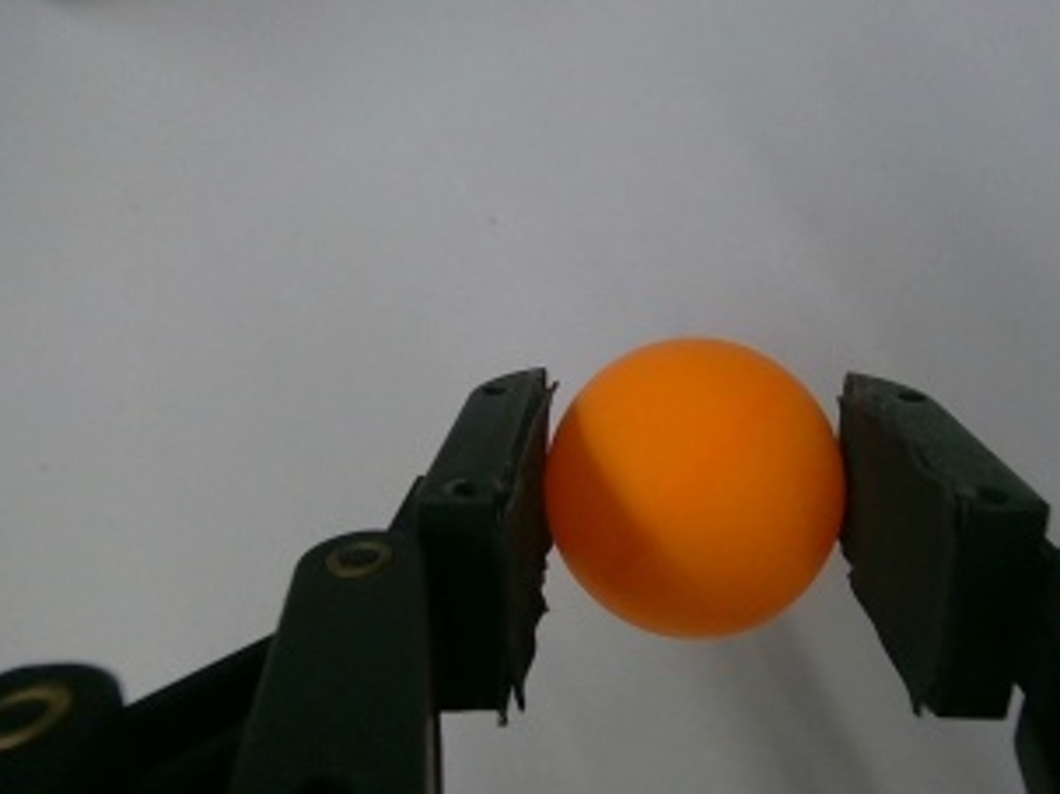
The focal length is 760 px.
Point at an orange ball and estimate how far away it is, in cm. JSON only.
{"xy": [694, 456], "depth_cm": 8.2}
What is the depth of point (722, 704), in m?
0.145
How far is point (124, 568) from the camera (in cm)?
17.2
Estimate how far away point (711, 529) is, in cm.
8.1
